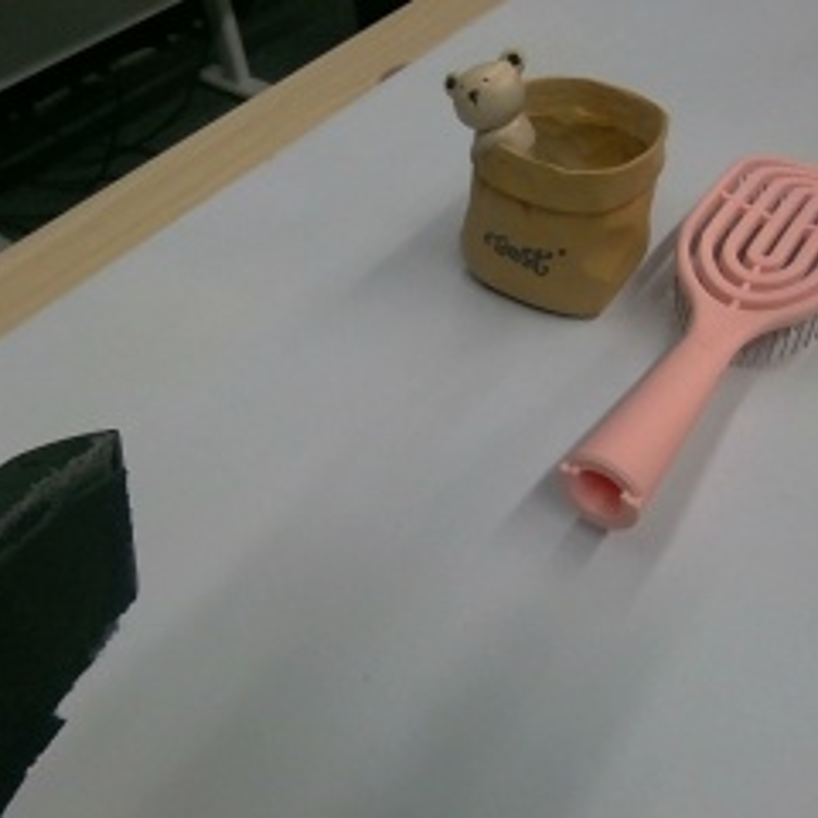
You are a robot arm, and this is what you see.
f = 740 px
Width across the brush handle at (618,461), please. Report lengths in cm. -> Just about 2.5 cm.
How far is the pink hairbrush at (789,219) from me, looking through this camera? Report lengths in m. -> It's about 0.321 m away.
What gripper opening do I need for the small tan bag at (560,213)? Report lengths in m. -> Best guess: 0.072 m.
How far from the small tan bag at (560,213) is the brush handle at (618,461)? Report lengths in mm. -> Just about 108 mm.
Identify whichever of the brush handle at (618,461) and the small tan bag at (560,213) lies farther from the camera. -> The small tan bag.
